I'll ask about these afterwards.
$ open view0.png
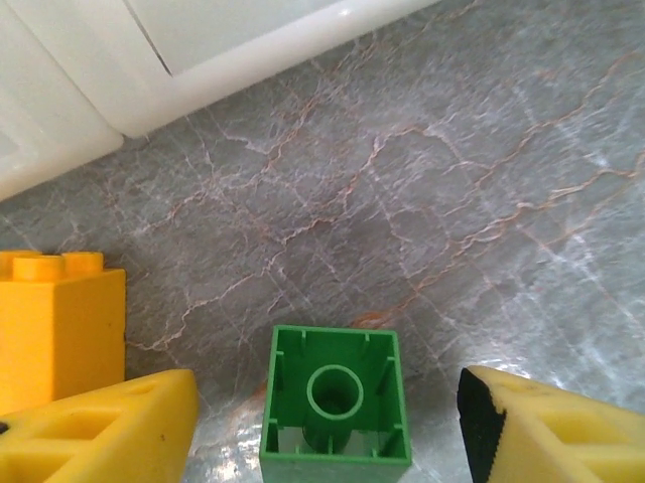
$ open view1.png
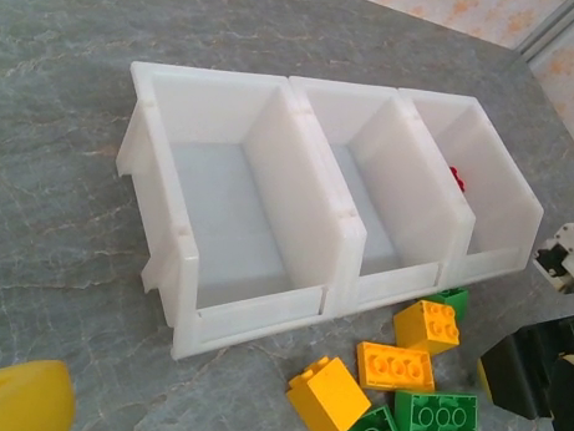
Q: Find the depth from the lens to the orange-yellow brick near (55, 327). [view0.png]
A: 8.1 cm
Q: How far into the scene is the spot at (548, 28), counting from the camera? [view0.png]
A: 11.0 cm
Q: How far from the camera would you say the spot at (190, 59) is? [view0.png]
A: 7.3 cm
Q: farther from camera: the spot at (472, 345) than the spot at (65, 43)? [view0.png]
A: yep
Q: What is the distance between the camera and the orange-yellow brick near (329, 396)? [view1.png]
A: 31.2 cm
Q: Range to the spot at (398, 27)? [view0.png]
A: 10.9 cm
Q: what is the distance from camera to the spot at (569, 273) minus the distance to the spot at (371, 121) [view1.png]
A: -8.7 cm
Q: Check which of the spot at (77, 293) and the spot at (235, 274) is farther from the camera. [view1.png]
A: the spot at (235, 274)
